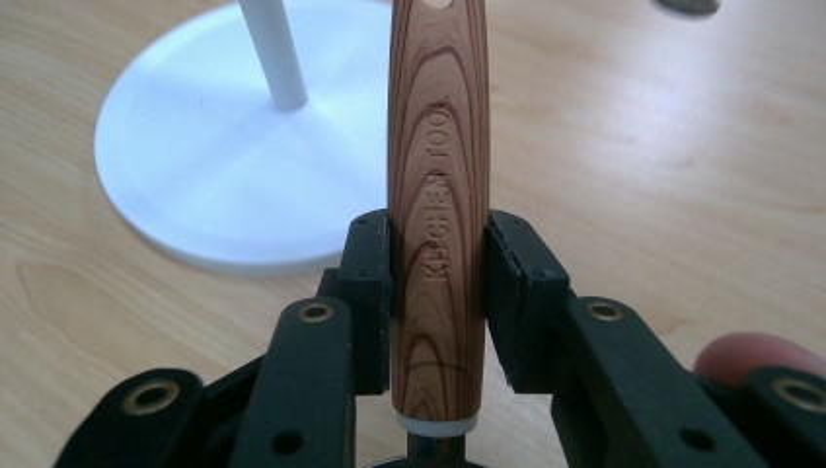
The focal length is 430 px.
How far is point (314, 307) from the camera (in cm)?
7.2
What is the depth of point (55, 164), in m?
0.227
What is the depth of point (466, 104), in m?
0.093
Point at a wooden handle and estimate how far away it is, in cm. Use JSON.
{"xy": [439, 139], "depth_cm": 9.3}
